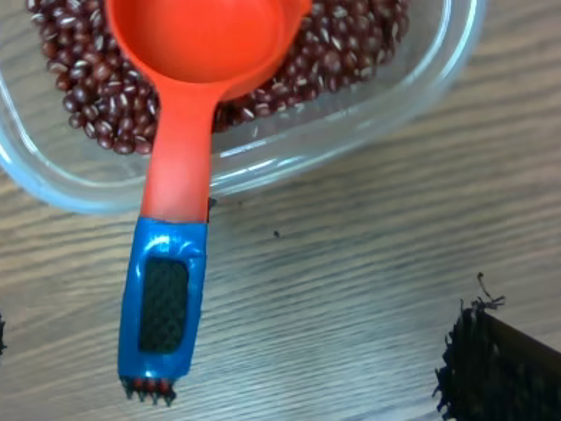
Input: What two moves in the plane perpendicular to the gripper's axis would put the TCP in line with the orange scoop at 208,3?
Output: left: 0.3 in, up: 2.1 in
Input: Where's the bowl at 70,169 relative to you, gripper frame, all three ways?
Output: left: 2.2 in, up: 0.0 in, forward: 2.9 in
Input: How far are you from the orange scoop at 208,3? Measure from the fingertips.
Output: 4.7 in
